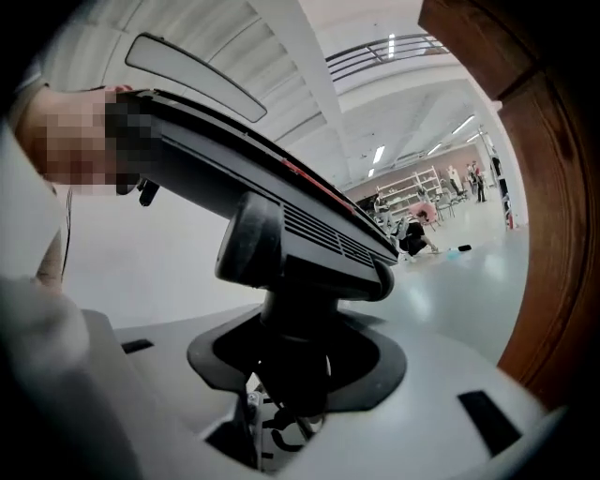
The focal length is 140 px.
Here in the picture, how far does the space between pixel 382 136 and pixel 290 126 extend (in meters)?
2.160

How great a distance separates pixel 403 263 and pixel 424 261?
35.5 centimetres

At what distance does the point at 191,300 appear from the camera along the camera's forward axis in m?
0.717

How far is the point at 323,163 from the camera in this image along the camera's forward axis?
327.2 centimetres

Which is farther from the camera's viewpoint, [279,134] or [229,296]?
[279,134]

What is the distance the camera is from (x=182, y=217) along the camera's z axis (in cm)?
79.8

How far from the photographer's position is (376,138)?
2.539m

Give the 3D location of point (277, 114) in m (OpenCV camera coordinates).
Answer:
(-0.296, -1.574, 1.477)

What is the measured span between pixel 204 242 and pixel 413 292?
2050 mm

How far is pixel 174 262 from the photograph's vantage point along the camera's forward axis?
689mm

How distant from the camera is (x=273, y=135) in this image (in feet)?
6.125

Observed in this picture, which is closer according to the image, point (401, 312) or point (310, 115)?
point (401, 312)

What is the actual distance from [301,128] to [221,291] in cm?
228.8

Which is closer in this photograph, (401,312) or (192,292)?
(192,292)

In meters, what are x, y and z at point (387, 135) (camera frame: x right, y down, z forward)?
(1.927, -2.275, 2.471)

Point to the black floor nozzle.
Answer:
(291, 211)

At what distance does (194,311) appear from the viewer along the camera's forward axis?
2.304 ft

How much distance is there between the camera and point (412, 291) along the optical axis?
4.225 ft
